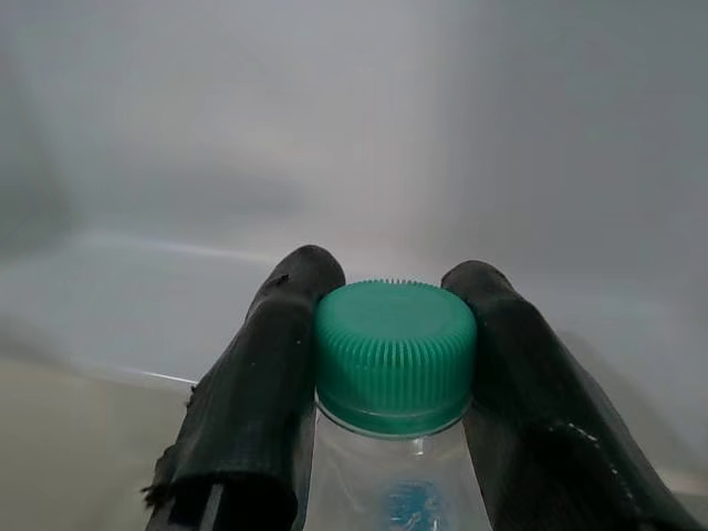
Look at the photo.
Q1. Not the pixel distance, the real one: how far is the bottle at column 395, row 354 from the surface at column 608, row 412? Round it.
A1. 3 centimeters

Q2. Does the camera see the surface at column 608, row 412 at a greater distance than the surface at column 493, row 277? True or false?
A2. false

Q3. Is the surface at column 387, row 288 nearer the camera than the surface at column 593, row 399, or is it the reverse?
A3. the surface at column 593, row 399

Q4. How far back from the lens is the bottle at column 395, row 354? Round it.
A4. 7 centimeters

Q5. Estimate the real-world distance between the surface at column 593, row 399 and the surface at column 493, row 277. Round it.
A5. 3 centimeters

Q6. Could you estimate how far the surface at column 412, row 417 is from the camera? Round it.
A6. 7 centimeters

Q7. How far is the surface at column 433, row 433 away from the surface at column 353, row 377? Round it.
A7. 2 centimeters

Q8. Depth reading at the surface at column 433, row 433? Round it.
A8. 8 centimeters

